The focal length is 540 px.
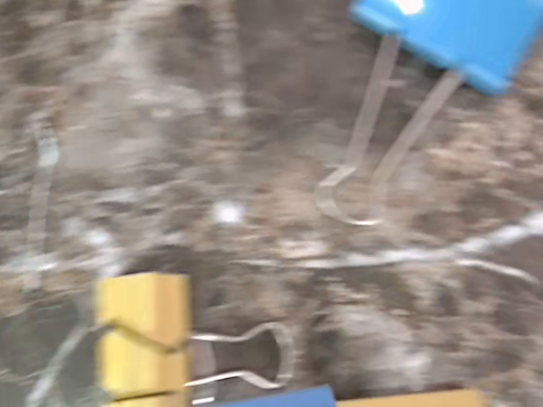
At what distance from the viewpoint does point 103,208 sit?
0.596ft

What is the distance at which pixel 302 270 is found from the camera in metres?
0.175

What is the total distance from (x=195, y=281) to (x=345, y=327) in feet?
0.166

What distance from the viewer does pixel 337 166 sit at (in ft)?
0.594

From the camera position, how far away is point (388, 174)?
18.0cm

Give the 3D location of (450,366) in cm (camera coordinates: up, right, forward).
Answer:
(-4.9, 5.7, 16.8)

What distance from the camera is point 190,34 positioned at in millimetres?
191

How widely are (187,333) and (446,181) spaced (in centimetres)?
9.5

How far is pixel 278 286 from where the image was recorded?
175mm

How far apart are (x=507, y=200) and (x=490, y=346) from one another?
0.142 feet

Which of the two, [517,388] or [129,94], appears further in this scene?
[129,94]

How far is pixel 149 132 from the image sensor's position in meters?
0.185

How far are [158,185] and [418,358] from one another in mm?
99

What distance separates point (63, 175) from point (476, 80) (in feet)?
0.442

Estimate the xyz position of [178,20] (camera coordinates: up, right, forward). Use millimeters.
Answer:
(54, -31, 191)

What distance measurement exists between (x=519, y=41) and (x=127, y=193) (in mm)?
128

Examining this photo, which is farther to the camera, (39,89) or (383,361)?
(39,89)

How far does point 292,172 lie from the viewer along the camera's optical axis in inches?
7.13

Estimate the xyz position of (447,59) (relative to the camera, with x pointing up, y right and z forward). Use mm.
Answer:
(39, 54, 178)

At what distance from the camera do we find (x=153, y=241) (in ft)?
0.588
